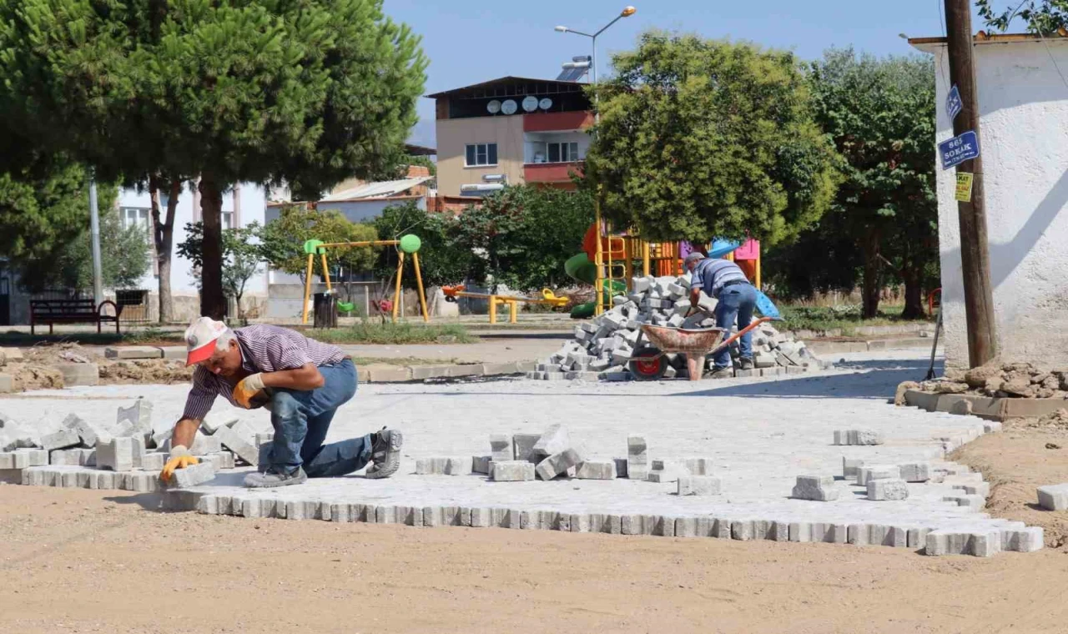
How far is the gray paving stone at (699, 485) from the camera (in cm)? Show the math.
Opposite edges: (677, 486), (721, 486)
Physical size: about 24.6 cm
Size in pixels = 721 - 677 = 44 px
Focal length: about 1400 px
Distance from the camera = focal length * physical size / size in pixels = 1400 * 24.6 / 44 = 782.7 cm
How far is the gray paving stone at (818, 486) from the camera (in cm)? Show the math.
Opposite edges: (792, 488), (839, 491)
Physical size: about 25.0 cm
Size in pixels = sqrt((839 - 792)^2 + (491 - 488)^2) = 47 px
Distance from the camera = focal length * physical size / size in pixels = 1400 * 25.0 / 47 = 744.7 cm
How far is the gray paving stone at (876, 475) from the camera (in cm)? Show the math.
Opposite edges: (857, 476), (899, 471)
Physical size: about 23.5 cm
Size in pixels = sqrt((899 - 857)^2 + (476 - 471)^2) = 42 px
Distance from the camera = focal length * physical size / size in pixels = 1400 * 23.5 / 42 = 783.3 cm
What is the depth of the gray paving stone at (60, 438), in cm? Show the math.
Opposite edges: (40, 443), (79, 436)
Physical size: about 27.6 cm
Size in pixels = sqrt((79 - 40)^2 + (443 - 436)^2) = 40 px
Distance from the camera = focal length * physical size / size in pixels = 1400 * 27.6 / 40 = 966.0 cm
